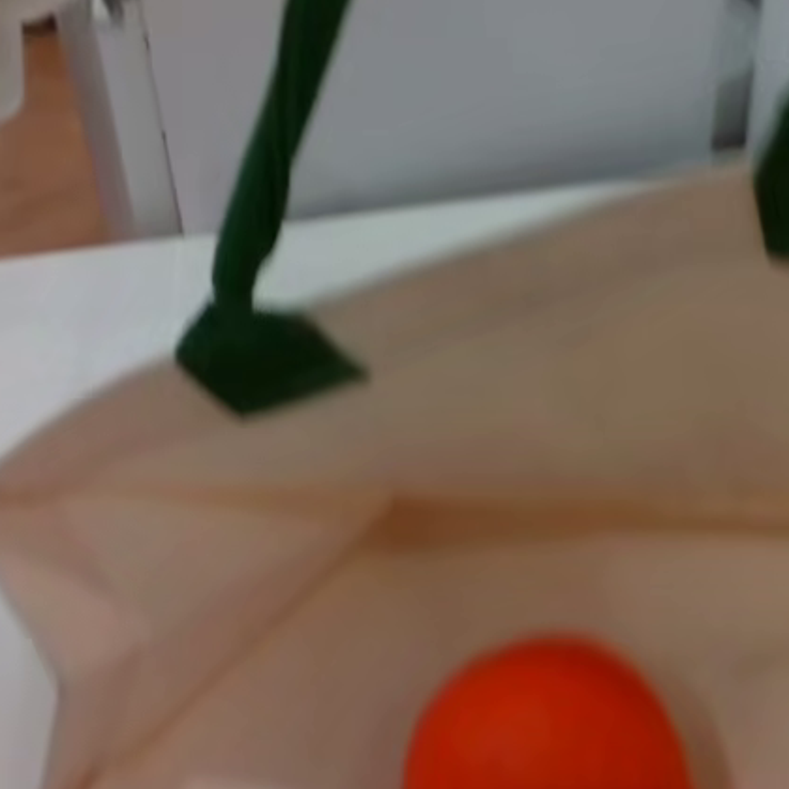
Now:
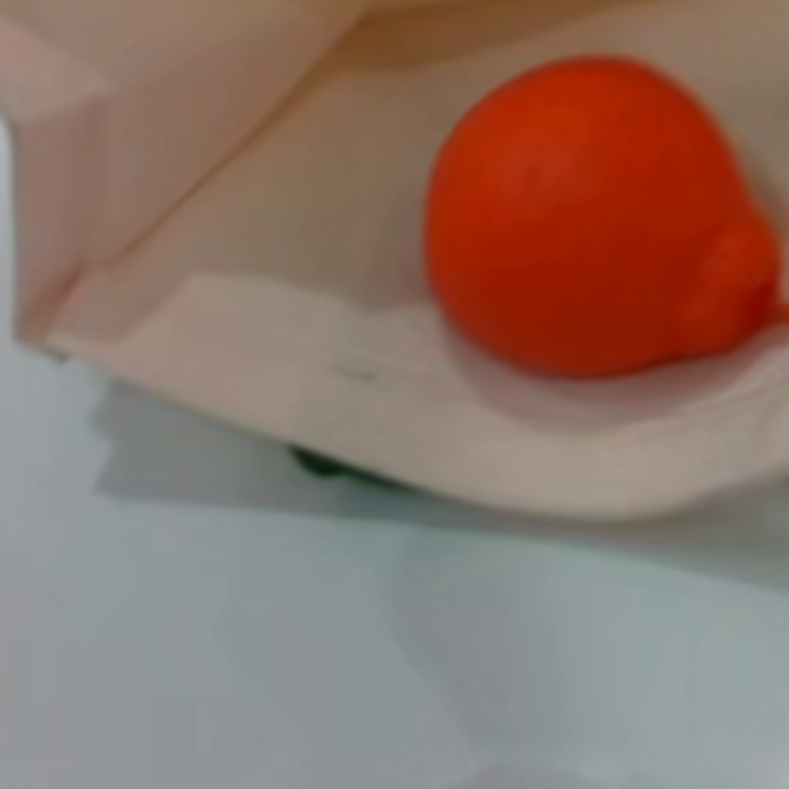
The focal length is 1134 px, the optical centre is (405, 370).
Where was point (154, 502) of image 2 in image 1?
out of view
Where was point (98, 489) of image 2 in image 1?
out of view
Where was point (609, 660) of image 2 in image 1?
out of view
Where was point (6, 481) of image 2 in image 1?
out of view
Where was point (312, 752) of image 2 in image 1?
out of view
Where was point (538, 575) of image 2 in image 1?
out of view
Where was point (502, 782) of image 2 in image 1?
out of view
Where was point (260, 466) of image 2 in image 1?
out of view
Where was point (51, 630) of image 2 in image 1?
out of view
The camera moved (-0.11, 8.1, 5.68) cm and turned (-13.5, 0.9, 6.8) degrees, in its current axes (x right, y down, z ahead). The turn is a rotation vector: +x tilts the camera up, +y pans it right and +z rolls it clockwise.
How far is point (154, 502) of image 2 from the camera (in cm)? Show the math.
In image 1: out of view, so can't triangulate
Estimated depth: about 30.6 cm
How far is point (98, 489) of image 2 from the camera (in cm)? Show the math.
In image 1: out of view, so can't triangulate
Estimated depth: about 31.3 cm
